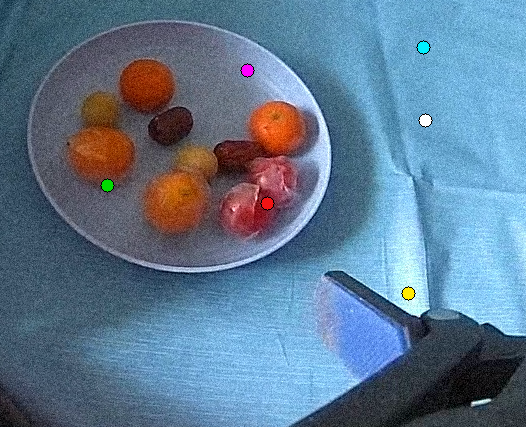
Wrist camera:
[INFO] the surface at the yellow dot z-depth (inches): 15.0
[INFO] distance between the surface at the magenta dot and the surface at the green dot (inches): 5.4
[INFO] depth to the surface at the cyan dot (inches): 19.9
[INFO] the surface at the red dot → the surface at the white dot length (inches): 6.9
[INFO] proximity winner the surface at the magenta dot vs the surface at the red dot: surface at the red dot
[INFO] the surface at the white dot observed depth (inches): 18.1
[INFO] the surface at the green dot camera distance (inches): 14.2
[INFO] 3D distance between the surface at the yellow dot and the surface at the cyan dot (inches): 9.3
